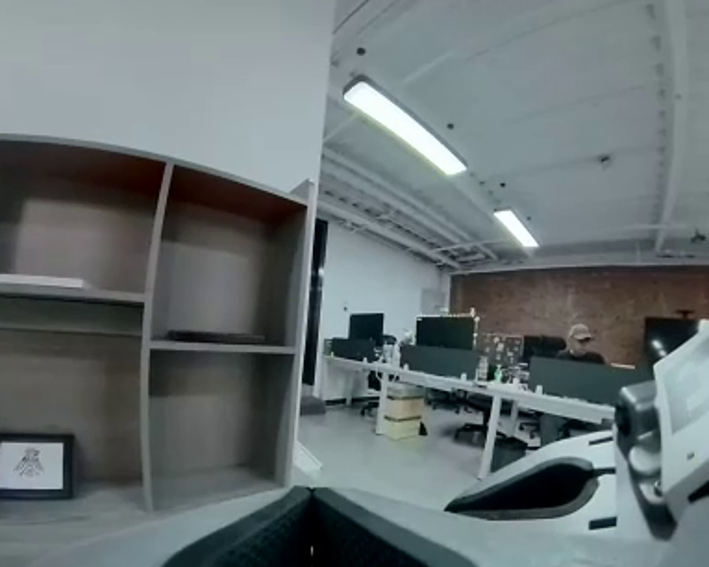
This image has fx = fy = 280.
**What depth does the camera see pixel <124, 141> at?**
About 42.2 cm.

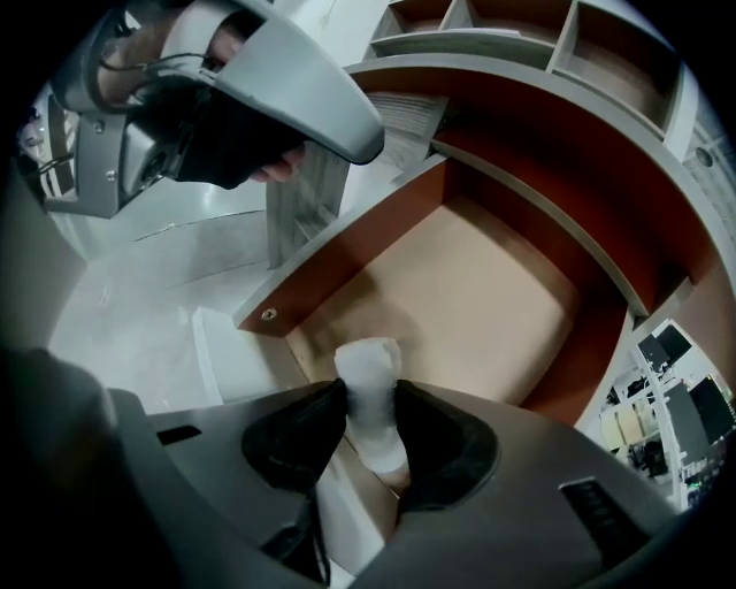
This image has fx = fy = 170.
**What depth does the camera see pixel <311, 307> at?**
About 15.0 cm.

